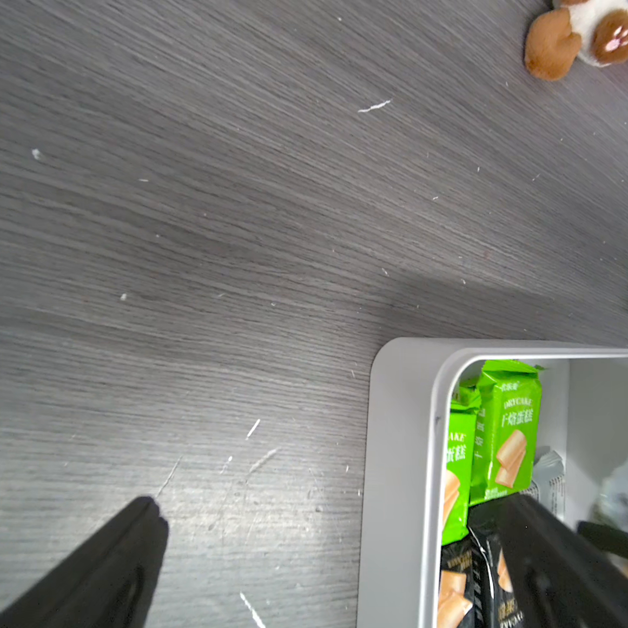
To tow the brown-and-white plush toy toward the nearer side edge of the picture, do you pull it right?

yes

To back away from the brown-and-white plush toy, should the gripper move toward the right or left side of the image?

left

